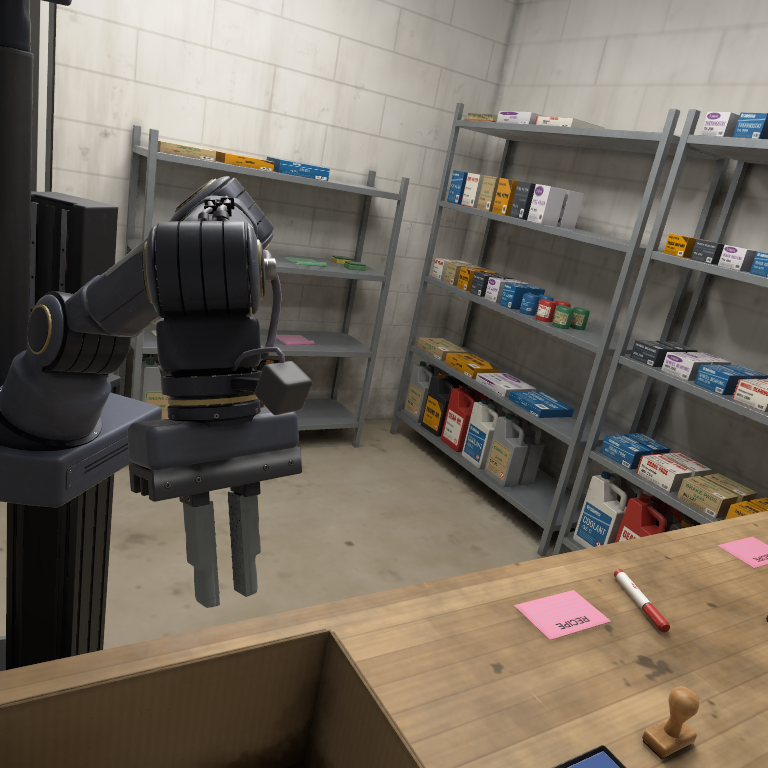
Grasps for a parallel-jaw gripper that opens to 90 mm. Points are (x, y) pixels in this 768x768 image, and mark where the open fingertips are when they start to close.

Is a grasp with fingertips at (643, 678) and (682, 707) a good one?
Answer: No

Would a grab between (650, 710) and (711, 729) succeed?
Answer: Yes

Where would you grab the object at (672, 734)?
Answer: [[662, 696], [700, 730]]

